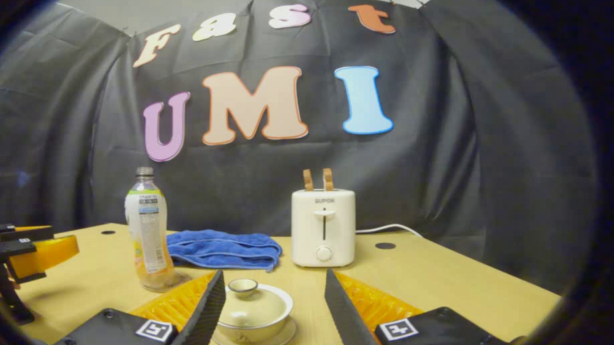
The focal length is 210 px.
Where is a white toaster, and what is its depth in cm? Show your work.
Location: (321, 208)
Edges: (291, 227), (355, 227)
Size in pixels = 355 − 291 = 64 px
Actual size ≈ 12.9 cm
Depth = focal length × actual size / size in pixels = 210 × 12.9 / 64 = 42.3 cm
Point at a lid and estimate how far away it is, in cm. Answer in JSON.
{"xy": [255, 305], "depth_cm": 17.3}
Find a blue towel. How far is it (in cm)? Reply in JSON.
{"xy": [208, 248], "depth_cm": 45.4}
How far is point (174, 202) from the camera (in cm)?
85.2
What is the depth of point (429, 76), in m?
0.57
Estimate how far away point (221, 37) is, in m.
0.81
